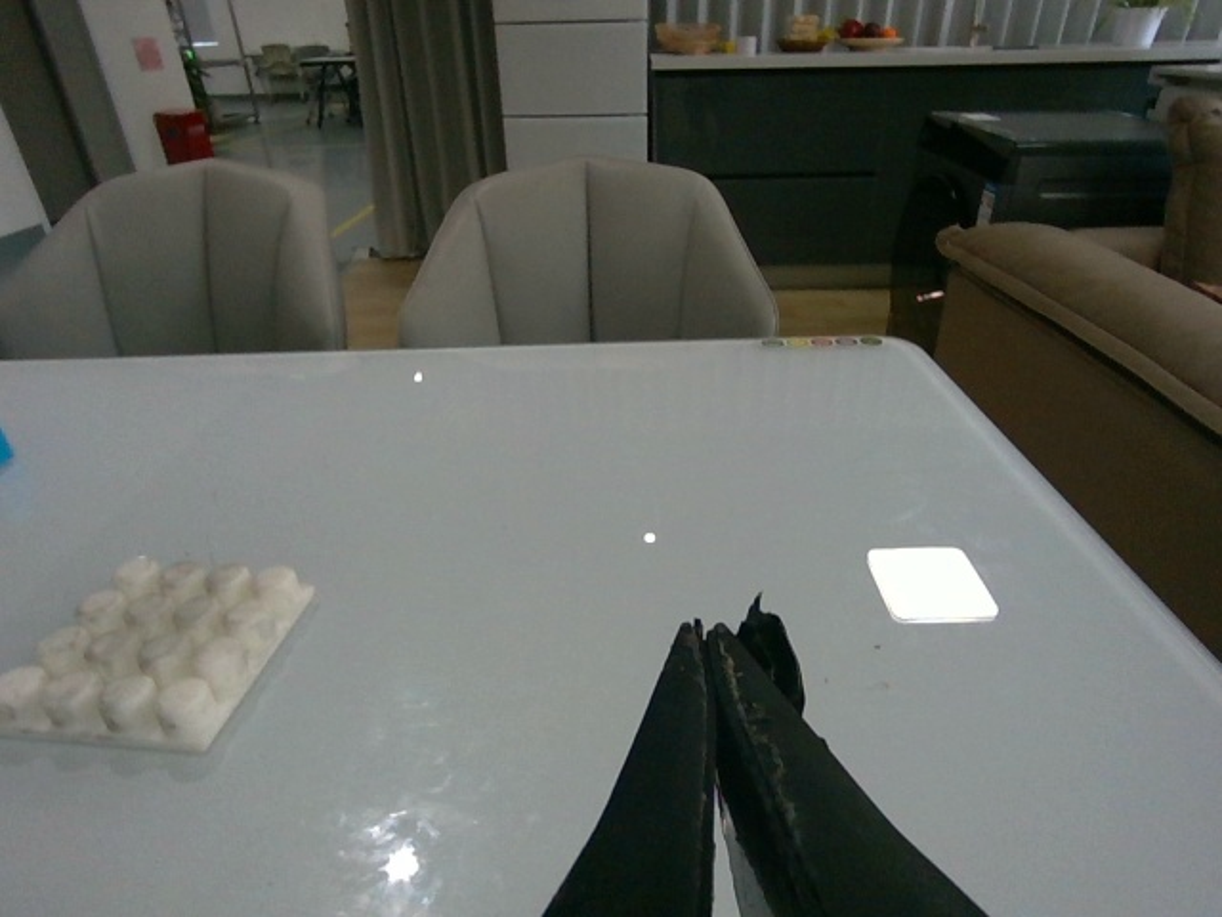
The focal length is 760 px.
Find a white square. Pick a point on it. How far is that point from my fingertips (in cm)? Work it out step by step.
Where the fingertips would meet: pixel (671, 638), depth: about 10.0 cm
White square: pixel (927, 583), depth: about 51.2 cm
Ahead = object depth - fingertip depth = 51.2 - 10.0 = 41.2 cm
Right of the fingertips: about 20.5 cm
Down from the fingertips: about 5.6 cm
Straight-line distance = sqrt(ahead^2 + right^2 + down^2) = sqrt(41.2^2 + 20.5^2 + 5.6^2) = 46.4 cm
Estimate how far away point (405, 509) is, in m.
0.597
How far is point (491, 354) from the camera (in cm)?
85.2
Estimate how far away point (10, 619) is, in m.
0.484
